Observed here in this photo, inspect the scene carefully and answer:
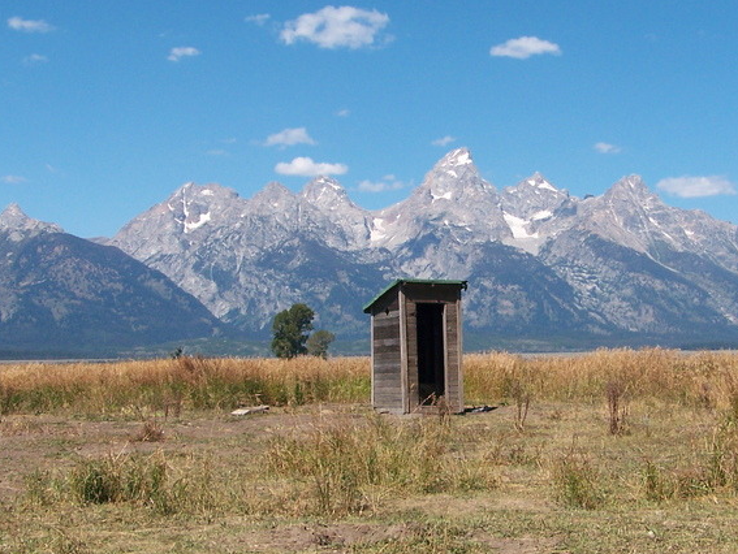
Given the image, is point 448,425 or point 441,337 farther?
point 441,337

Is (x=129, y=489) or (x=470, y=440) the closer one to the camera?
(x=129, y=489)

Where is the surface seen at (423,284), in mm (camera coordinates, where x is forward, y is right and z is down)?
(22221, 1234, 170)

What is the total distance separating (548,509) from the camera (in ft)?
30.5

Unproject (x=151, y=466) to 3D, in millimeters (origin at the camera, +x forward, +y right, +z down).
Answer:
(10683, -2316, 2027)

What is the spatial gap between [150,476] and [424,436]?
3.66 m

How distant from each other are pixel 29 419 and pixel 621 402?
12.3 m

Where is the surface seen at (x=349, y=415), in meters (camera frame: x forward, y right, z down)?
(21.31, -0.41, 2.98)

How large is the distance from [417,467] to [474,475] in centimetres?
64

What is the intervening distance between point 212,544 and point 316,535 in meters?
0.85

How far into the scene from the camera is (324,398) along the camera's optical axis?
26.5 m

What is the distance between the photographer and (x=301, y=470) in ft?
36.8

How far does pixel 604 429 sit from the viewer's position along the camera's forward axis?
16.3m

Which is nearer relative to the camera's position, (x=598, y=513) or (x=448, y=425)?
(x=598, y=513)

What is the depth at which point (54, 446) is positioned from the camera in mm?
15912

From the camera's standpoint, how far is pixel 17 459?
1420cm

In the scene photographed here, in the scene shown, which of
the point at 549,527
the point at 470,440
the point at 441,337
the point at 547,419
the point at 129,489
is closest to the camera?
the point at 549,527

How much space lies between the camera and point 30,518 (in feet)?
30.2

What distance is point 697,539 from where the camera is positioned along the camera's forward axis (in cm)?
775

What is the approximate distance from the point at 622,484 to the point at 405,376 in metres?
11.9

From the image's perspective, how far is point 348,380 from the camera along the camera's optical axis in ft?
89.5

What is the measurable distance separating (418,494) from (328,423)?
4969 millimetres

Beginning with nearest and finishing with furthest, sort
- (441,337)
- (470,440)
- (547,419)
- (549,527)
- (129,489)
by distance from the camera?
1. (549,527)
2. (129,489)
3. (470,440)
4. (547,419)
5. (441,337)
